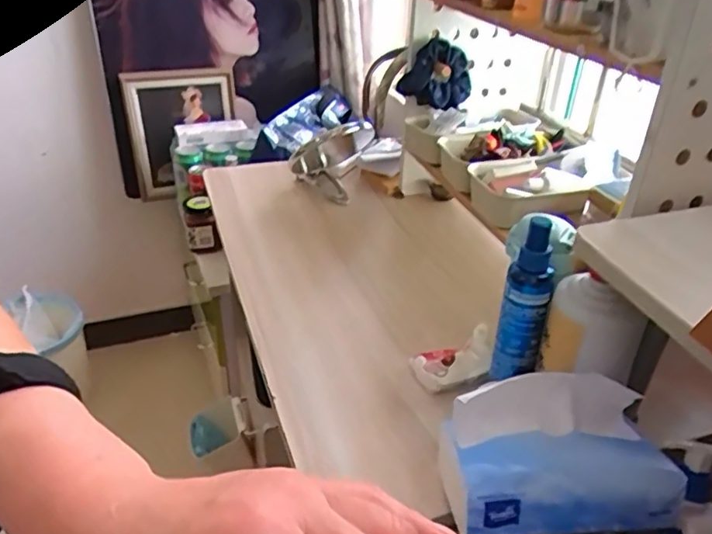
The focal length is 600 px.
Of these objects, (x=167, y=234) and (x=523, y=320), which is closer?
(x=523, y=320)

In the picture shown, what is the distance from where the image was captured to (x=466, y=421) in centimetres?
46.5

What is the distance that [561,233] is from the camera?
588 mm

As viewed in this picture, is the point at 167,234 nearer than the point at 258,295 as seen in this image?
No

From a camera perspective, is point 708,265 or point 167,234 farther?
point 167,234

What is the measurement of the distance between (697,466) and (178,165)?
4.143ft

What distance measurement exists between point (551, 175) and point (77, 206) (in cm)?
125.7

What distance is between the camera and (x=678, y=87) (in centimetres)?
50.3

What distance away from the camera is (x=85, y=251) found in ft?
5.19

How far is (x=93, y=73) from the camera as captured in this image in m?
1.49

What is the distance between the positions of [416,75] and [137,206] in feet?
3.27

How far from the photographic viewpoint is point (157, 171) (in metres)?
1.56

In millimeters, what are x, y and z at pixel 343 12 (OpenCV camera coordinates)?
(-30, -630, 1479)

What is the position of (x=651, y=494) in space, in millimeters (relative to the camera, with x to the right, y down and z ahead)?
(222, 172, 447)

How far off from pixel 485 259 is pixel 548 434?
1.464 feet

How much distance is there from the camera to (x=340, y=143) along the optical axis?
45.01 inches

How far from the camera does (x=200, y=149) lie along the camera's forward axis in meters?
1.44

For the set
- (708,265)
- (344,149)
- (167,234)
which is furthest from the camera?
(167,234)

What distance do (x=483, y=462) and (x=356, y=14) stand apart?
1.31 meters

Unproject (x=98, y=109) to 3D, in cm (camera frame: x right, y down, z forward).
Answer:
(-65.9, -40.2, 152.9)

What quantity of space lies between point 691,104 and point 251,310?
1.702ft

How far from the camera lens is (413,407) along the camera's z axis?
0.60m

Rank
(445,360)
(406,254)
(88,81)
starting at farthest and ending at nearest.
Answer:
(88,81)
(406,254)
(445,360)
